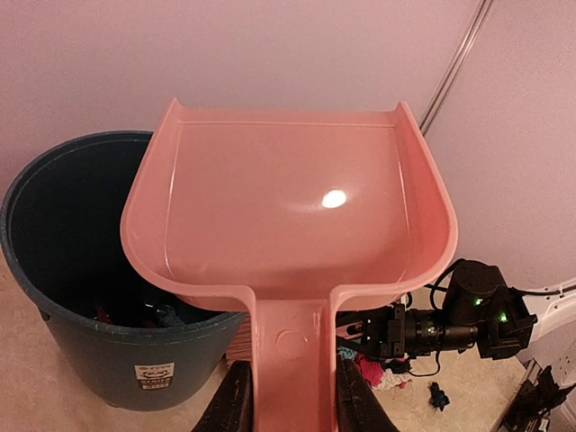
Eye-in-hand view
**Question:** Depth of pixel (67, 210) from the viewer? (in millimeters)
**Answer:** Roughly 276 millimeters.

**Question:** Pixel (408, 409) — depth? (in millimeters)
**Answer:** Approximately 455 millimeters.

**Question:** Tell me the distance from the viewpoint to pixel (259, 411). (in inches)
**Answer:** Roughly 3.2 inches from the viewpoint.

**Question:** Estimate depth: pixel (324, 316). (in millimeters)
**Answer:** I'd say 94 millimeters.

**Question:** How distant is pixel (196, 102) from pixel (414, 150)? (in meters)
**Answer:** About 0.482 meters, straight-line.

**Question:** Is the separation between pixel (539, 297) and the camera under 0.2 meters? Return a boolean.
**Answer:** False

